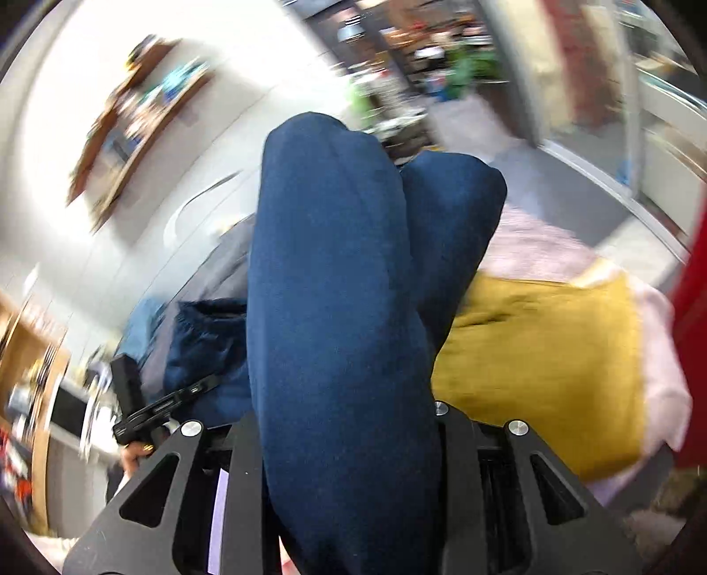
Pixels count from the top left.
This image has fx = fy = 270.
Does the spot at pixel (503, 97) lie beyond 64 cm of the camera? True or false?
true
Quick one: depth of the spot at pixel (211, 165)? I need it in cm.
131.5
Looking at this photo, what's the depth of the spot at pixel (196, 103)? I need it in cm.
103.6
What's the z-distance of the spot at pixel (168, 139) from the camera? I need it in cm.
112.4
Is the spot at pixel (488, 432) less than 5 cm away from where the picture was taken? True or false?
false
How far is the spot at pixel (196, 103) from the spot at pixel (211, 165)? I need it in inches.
15.6
